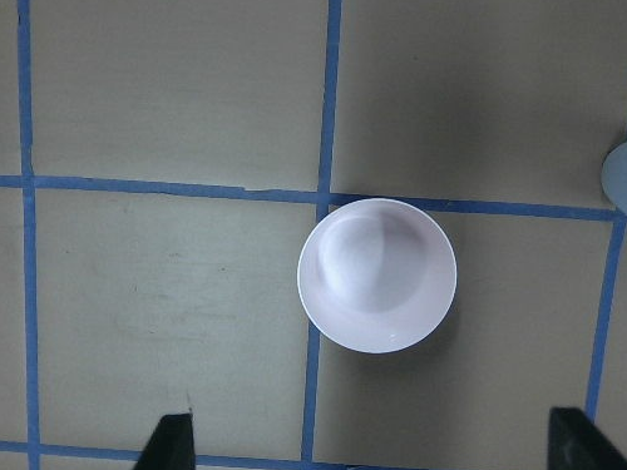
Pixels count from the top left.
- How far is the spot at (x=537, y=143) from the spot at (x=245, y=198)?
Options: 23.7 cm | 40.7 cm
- 23.7 cm
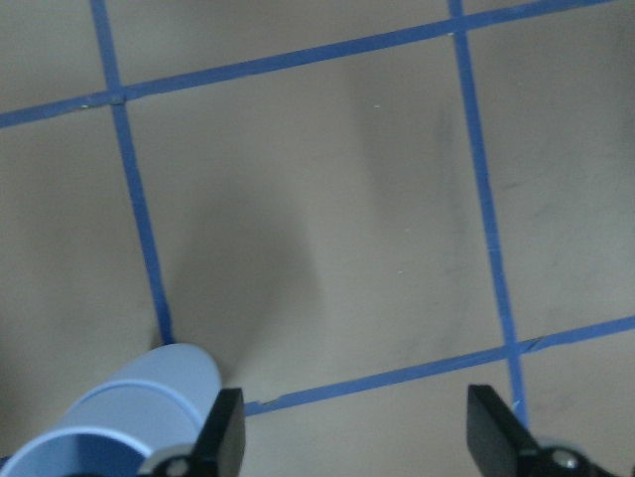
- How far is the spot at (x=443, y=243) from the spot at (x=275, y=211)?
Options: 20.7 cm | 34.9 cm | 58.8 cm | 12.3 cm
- 12.3 cm
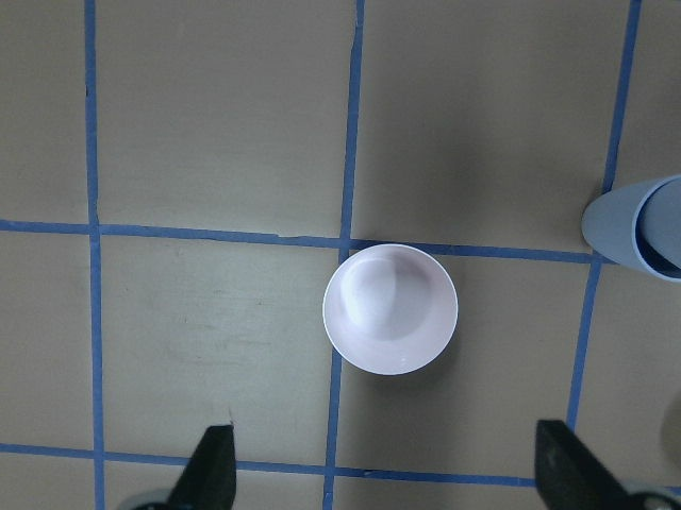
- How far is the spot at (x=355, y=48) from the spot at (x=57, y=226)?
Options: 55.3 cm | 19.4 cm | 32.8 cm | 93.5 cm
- 32.8 cm
